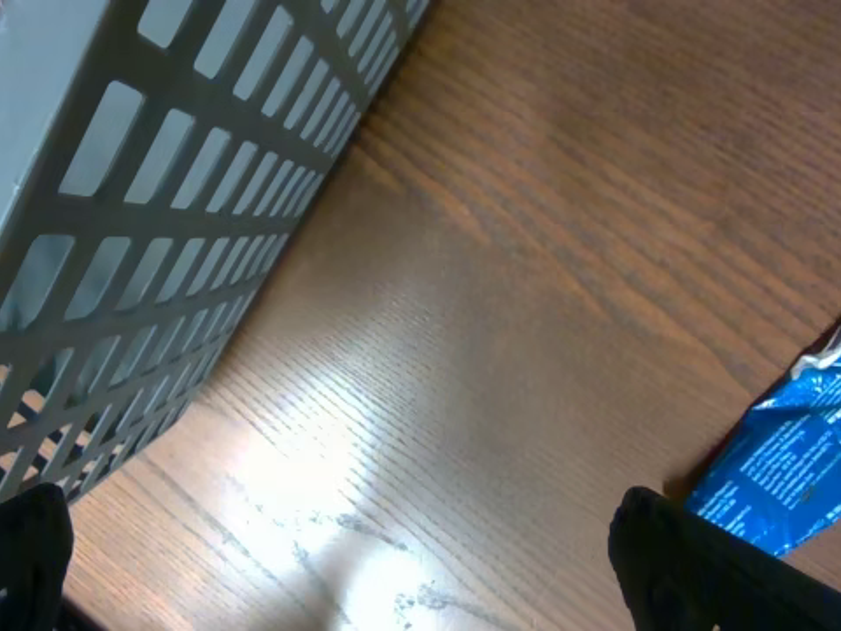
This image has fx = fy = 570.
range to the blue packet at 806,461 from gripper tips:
293 millimeters
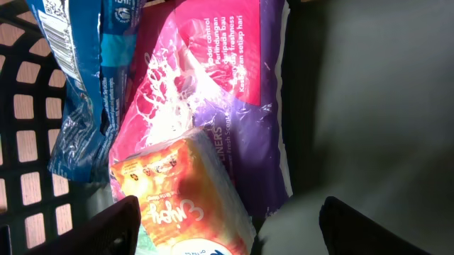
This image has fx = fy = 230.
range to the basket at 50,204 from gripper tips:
190 millimeters
